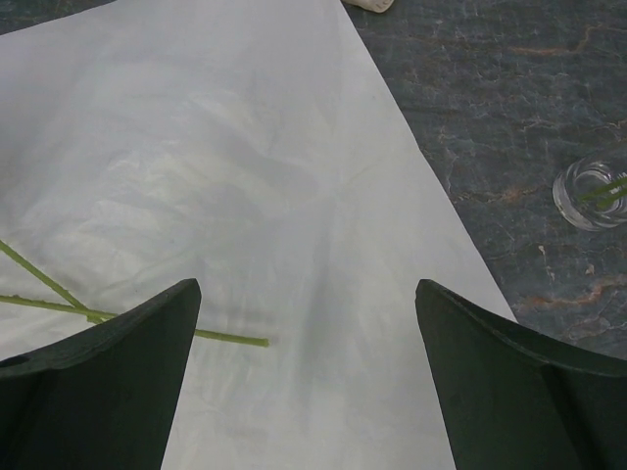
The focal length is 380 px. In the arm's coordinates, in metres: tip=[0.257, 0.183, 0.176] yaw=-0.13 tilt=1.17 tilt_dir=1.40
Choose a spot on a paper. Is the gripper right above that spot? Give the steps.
Paper: pixel (220, 142)
Going straight down, the gripper lands at: (291, 323)
Error right in the image ≈ -0.064 m
Error up in the image ≈ 0.155 m
Image right, in the arm's axes = (cos(yaw), sin(yaw)) = (cos(-0.13), sin(-0.13)) = (0.992, -0.130)
Image up, in the arm's axes = (-sin(yaw), cos(yaw)) = (0.130, 0.992)
Move = error right × image right + error up × image up = -0.064 × (0.992, -0.130) + 0.155 × (0.130, 0.992) = (-0.043, 0.162) m
New position = tip + move = (0.257, 0.183) + (-0.043, 0.162) = (0.214, 0.345) m
Distance to move = √((-0.043)² + 0.162²) = 0.168 m
Lined up (within 0.02 m)? 0.168 ≥ 0.02, so no
